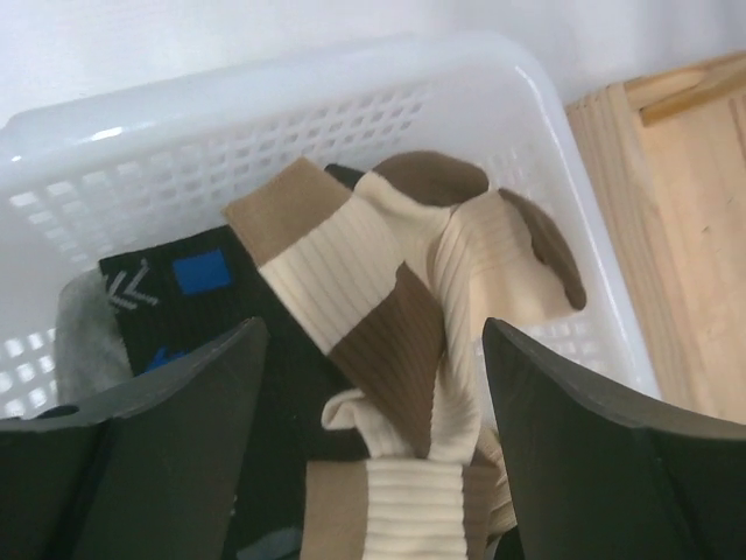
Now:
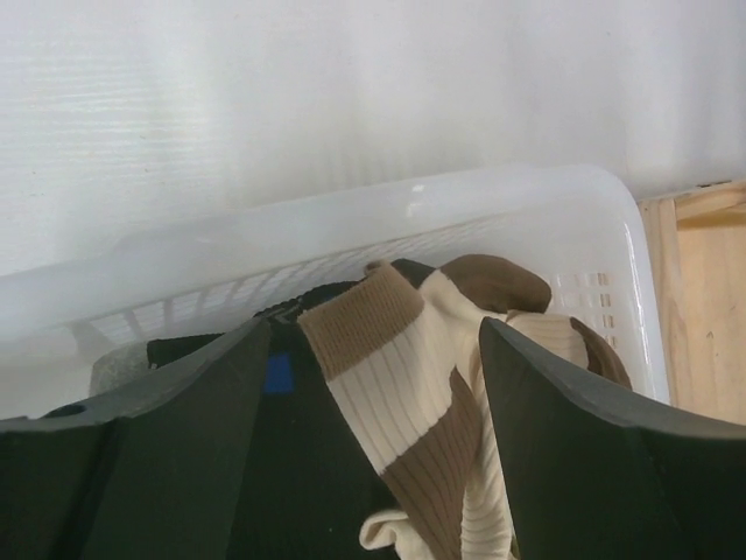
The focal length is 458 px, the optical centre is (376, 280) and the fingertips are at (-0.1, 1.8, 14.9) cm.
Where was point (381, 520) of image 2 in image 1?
[339, 401]
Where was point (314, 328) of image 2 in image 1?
[236, 218]
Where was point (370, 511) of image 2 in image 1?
[328, 395]
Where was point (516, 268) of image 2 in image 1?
[449, 160]
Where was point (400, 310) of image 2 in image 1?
[323, 198]
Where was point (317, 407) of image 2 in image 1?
[257, 297]
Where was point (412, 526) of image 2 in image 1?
[371, 406]
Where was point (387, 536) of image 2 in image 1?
[345, 414]
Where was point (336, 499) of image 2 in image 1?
[292, 385]
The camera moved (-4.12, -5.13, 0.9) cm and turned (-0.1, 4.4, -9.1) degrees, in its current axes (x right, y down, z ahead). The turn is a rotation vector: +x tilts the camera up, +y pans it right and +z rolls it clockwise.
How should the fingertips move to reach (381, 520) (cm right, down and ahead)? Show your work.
Same point in image 1: (339, 401)
Lens distortion: small
Corrected for the turn = (339, 401) rotated by (0.1, -4.4, 9.1) degrees = (285, 391)
Parallax in y = 391 - 520 = -129 px
Pixels from centre = 391 - 280 = 111 px
Depth = (focal length * move down - pixels from centre * move ahead) / parallax = (458 * (-5.13) - 111 * 0.9) / (-129) = (-2349.54 - 99.9) / (-129) = -2449.44 / (-129) = 19.0 cm
Right of the camera = (x - centre x) * depth / focal length = (381 - 376) * 19.0 / 458 = 0.2 cm
Down from the camera = (y - centre y) * depth / focal length = (520 - 280) * 19.0 / 458 = 10.0 cm
Offset = (right, down, depth) - fingertips = (0.2, 10.0, 19.0) - (-0.1, 1.8, 14.9) = (0.3, 8.2, 4.1) cm
Would the fingertips close on that exact spot? no
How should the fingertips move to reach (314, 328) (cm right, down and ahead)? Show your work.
Same point in image 1: (236, 218)
Lens distortion: small
Corrected for the turn = (236, 218) rotated by (0.1, -4.4, 9.1) degrees = (209, 191)
Parallax in y = 191 - 328 = -137 px
Pixels from centre = 191 - 280 = -89 px
Depth = (focal length * move down - pixels from centre * move ahead) / parallax = (458 * (-5.13) - (-89) * 0.9) / (-137) = (-2349.54 - (-80.1)) / (-137) = -2269.44 / (-137) = 16.6 cm
Right of the camera = (x - centre x) * depth / focal length = (314 - 376) * 16.6 / 458 = -2.2 cm
Down from the camera = (y - centre y) * depth / focal length = (328 - 280) * 16.6 / 458 = 1.7 cm
Offset = (right, down, depth) - fingertips = (-2.2, 1.7, 16.6) - (-0.1, 1.8, 14.9) = (-2.1, -0.1, 1.7) cm
Would the fingertips close on that exact spot? maybe
